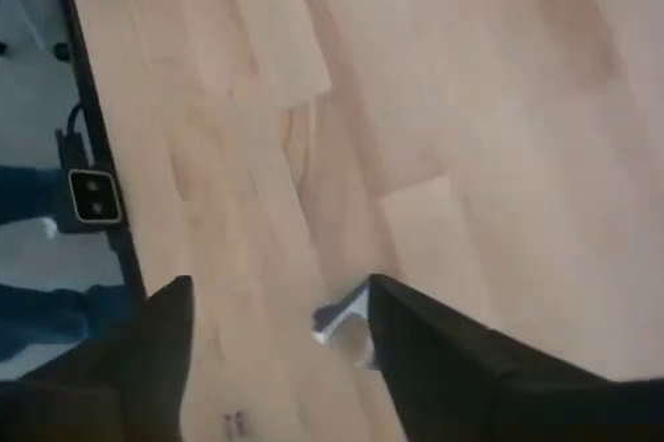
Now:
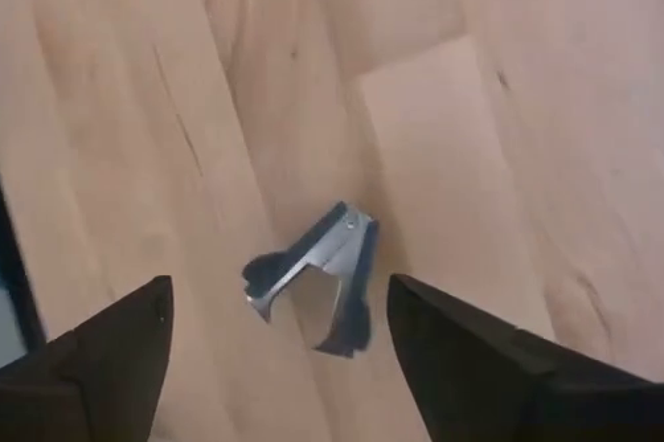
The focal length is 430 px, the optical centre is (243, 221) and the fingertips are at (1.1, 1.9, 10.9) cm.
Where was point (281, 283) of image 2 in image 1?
[336, 324]
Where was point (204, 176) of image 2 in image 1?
[281, 256]
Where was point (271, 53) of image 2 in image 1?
[326, 180]
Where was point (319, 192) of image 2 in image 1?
[357, 267]
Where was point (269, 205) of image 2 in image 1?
[324, 275]
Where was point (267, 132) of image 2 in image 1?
[324, 229]
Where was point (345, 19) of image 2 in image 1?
[371, 162]
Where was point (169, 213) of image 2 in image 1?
[257, 279]
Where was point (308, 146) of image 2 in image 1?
[350, 238]
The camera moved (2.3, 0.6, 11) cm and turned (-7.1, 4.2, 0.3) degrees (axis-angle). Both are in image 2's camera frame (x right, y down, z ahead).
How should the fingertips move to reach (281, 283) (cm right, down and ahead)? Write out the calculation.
Same point in image 1: (336, 324)
Lens distortion: small, but there's too little parallax to triangulate reliably
Depth ≈ 16.4 cm
Right of the camera = (x - centre x) × depth / focal length = (281 - 243) × 16.4 / 430 = 1.4 cm
Down from the camera = (y - centre y) × depth / focal length = (283 - 221) × 16.4 / 430 = 2.4 cm
Offset = (right, down, depth) - fingertips = (1.4, 2.4, 16.4) - (1.1, 1.9, 10.9) = (0.3, 0.5, 5.5) cm
Would the fingertips close on that exact spot? no
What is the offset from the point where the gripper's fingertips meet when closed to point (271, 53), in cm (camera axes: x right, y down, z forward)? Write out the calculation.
Same point in image 1: (326, 180)
Lens distortion: small
Corrected for the turn = (326, 180) rotated by (7.1, -4.2, -0.3) degrees = (295, 126)
Shift in y = 126 - 53 = 73 px
Pixels from centre = 126 - 221 = -95 px
Depth = (focal length × move down - pixels from centre × move ahead) / shift = (430 × 0.6 - (-95) × 11) / 73 = (258 - (-1045)) / 73 = 1303 / 73 = 17.8 cm
Right of the camera = (x - centre x) × depth / focal length = (271 - 243) × 17.8 / 430 = 1.2 cm
Down from the camera = (y - centre y) × depth / focal length = (53 - 221) × 17.8 / 430 = -7.0 cm
Offset = (right, down, depth) - fingertips = (1.2, -7.0, 17.8) - (1.1, 1.9, 10.9) = (0.1, -8.9, 6.9) cm
Would the fingertips close on that exact spot? no
